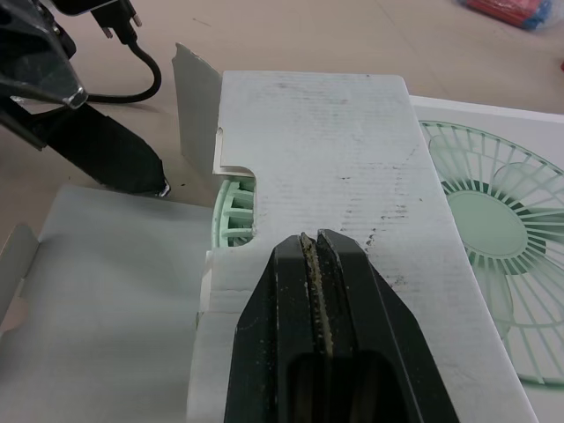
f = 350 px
Q: Estimate the distance from the camera to the spot at pixel 405,53. I need it in meters.
A: 0.370 m
Q: Estimate the distance from the camera to the spot at pixel 68,336. I need it in meters.
A: 0.149 m
Q: Estimate the distance from the camera to the spot at pixel 137,305. I need it in meters.
A: 0.161 m
Q: Estimate the distance from the camera to the spot at pixel 395,164. I need it in meters.
A: 0.127 m
Q: Estimate the distance from the camera to the spot at pixel 30,293. I need it in meters.
A: 0.157 m
Q: Estimate the distance from the camera to the spot at pixel 485,265. I need it in meters.
A: 0.109 m
